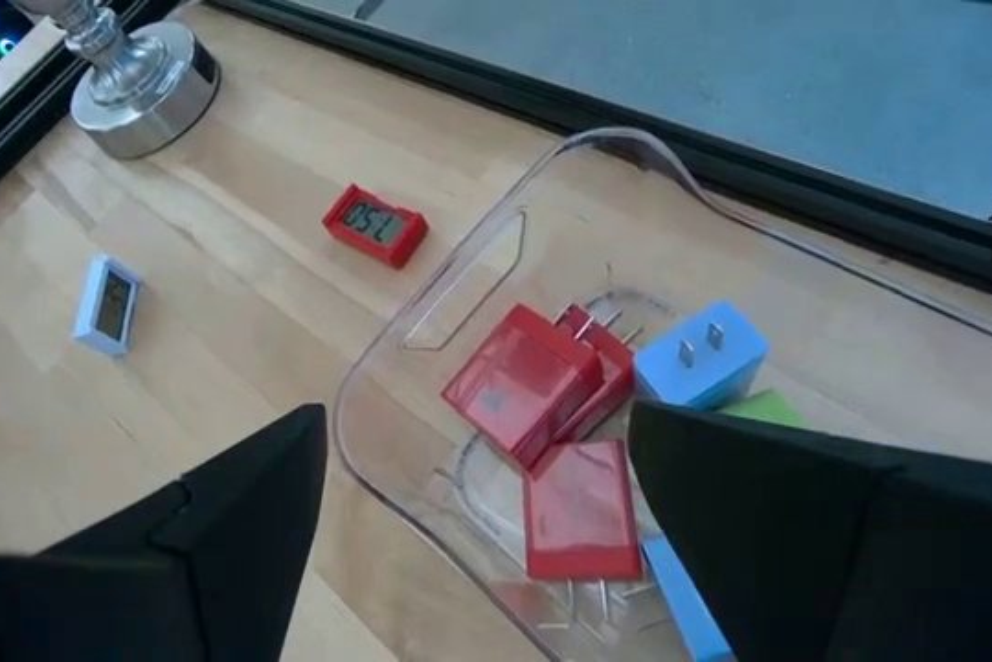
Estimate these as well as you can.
The blue block seen at 695,377 within 68 mm of the fingers' ends?
nope
